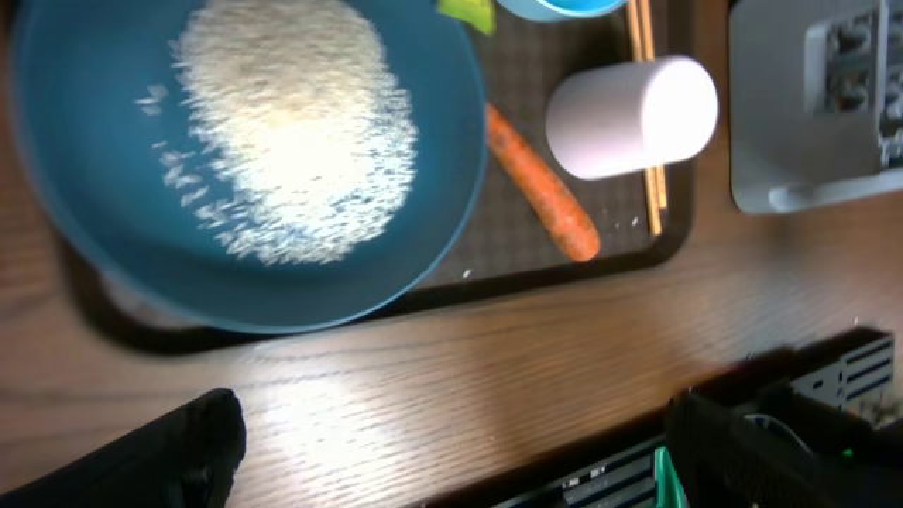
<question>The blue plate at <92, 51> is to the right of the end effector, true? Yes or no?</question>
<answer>No.</answer>
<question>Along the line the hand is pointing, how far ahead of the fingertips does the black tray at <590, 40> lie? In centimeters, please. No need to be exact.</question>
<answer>29 centimeters.</answer>
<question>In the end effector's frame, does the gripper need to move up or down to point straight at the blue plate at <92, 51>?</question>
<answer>Up.</answer>
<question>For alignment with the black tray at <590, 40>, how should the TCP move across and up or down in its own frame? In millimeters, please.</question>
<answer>96 millimeters to the right; 67 millimeters up.</answer>
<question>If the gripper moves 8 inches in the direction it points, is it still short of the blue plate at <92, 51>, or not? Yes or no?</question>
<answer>No.</answer>
